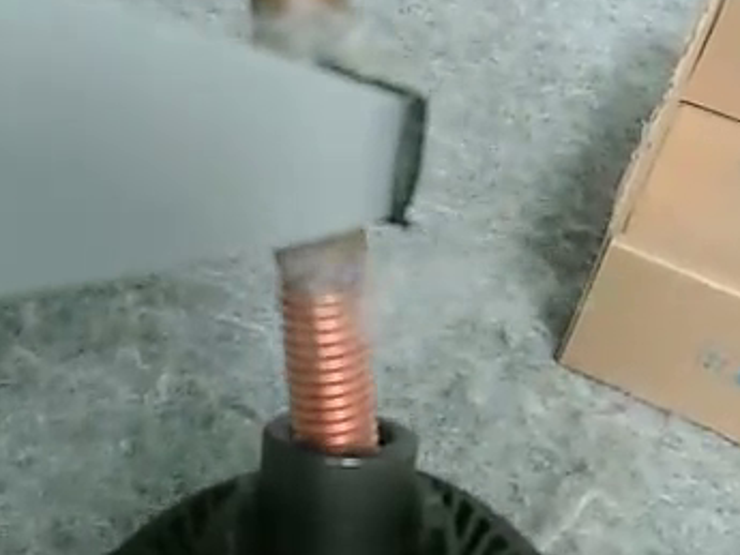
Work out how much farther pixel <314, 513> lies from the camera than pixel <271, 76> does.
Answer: 0.8 inches
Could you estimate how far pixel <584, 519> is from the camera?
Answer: 9.4 inches
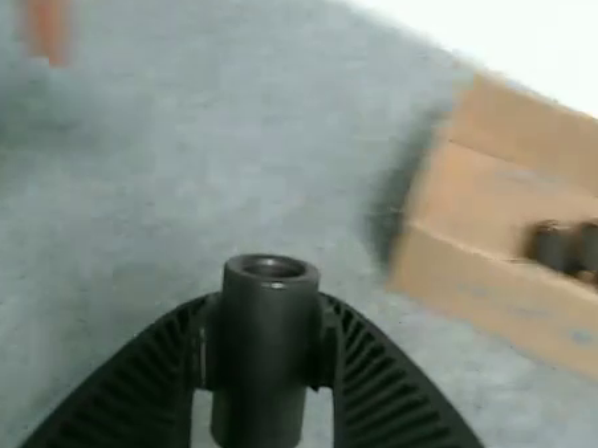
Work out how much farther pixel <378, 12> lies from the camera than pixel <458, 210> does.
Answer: 6.5 inches
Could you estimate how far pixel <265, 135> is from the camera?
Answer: 14.8 inches
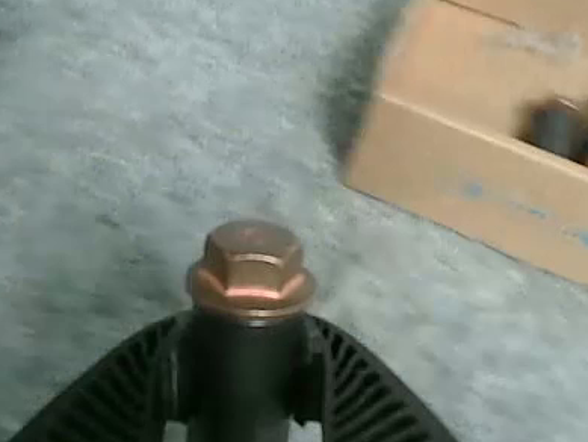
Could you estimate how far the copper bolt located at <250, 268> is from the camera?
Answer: 4.2 inches
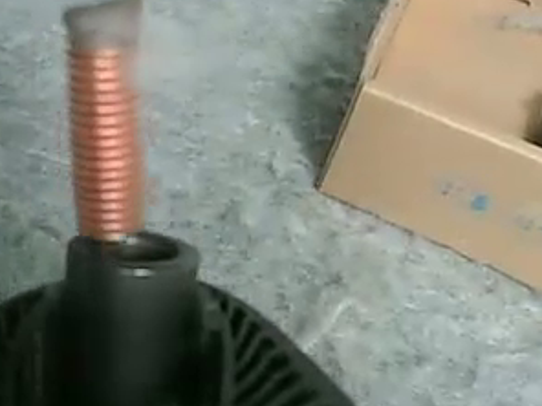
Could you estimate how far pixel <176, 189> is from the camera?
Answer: 10.5 inches
